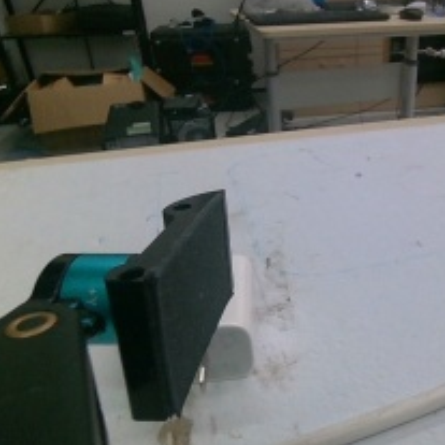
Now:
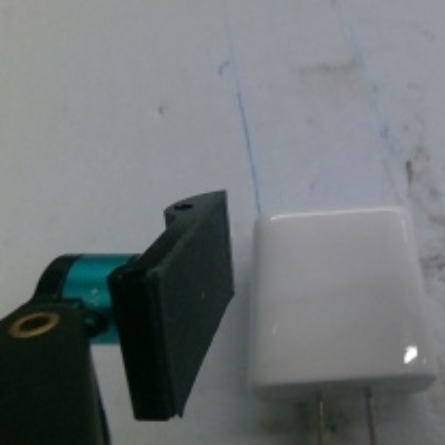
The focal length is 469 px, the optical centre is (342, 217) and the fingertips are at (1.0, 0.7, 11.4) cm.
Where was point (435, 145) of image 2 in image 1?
[288, 249]
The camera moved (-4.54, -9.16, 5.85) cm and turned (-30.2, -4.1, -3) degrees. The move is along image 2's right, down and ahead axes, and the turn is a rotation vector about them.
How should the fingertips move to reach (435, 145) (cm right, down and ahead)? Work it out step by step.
In image 1: (288, 249)
Lens distortion: small
Without the rotation = (288, 249) rotated by (30.2, 4.1, 3) degrees = (324, -17)
Disparity in y = -17 - 145 = -162 px
Pixels from centre = -17 - 217 = -234 px
Depth = (focal length · move down - pixels from centre · move ahead) / disparity = (469 · (-9.16) - (-234) · 5.85) / (-162) = (-4296.04 - (-1368.9)) / (-162) = -2927.14 / (-162) = 18.1 cm
Right of the camera = (x - centre x) · depth / focal length = (435 - 342) · 18.1 / 469 = 3.6 cm
Down from the camera = (y - centre y) · depth / focal length = (145 - 217) · 18.1 / 469 = -2.8 cm
Offset = (right, down, depth) - fingertips = (3.6, -2.8, 18.1) - (1.0, 0.7, 11.4) = (2.6, -3.5, 6.7) cm
Between the fingers? no
